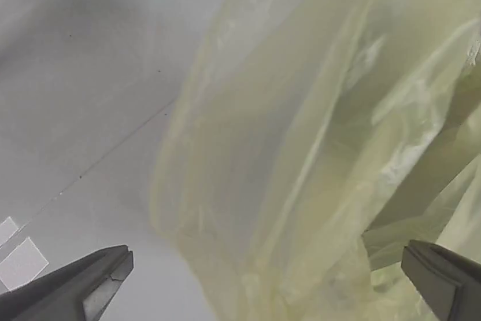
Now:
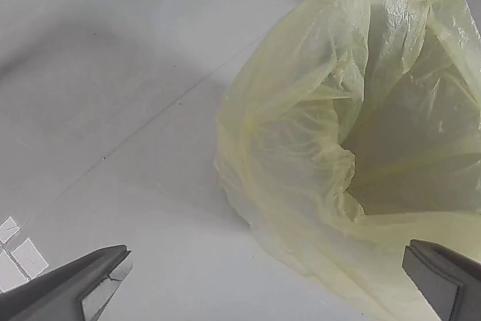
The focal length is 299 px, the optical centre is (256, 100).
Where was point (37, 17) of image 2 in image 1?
[11, 18]
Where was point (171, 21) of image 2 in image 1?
[157, 20]
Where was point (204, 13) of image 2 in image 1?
[195, 11]
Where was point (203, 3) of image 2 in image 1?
[194, 0]
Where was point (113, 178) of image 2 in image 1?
[91, 198]
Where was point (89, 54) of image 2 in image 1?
[66, 58]
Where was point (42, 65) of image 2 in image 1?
[15, 71]
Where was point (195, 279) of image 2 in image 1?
[183, 307]
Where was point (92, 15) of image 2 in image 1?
[70, 15]
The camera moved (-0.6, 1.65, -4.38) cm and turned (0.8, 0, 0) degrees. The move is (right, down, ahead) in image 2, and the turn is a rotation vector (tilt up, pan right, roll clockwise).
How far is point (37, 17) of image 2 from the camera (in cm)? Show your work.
Same point in image 1: (11, 18)
Lens distortion: too large to triangulate
Estimated depth ≈ 35.1 cm
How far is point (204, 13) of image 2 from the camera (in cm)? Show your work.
Same point in image 1: (195, 11)
Lens distortion: small
Corrected for the turn = (195, 11) rotated by (-0.8, 0, 0) degrees = (195, 16)
Shift in x = 195 - 204 = -9 px, too small to triangulate
Estimated depth ≈ 45.3 cm
